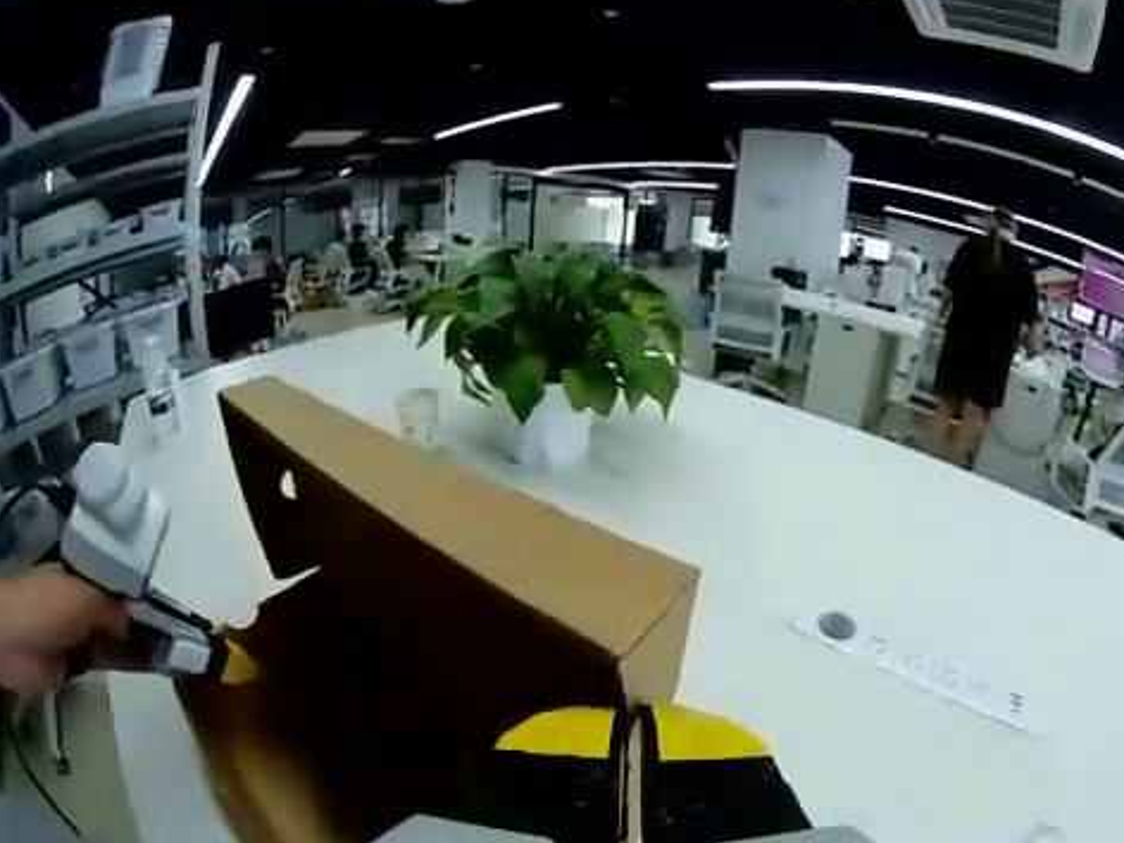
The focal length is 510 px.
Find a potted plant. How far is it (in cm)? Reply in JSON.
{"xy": [544, 344], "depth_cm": 58.3}
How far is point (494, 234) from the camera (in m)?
5.587
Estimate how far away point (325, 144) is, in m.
4.184
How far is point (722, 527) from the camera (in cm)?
60.7
